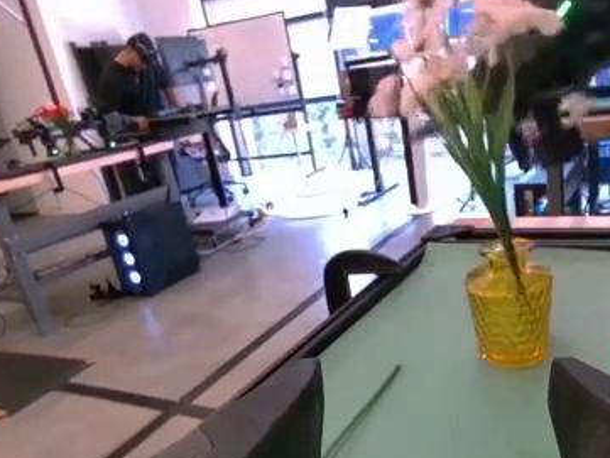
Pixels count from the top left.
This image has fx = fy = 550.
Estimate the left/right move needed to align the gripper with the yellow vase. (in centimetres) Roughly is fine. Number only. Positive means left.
-9
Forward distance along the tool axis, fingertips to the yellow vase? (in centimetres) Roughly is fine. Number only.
32
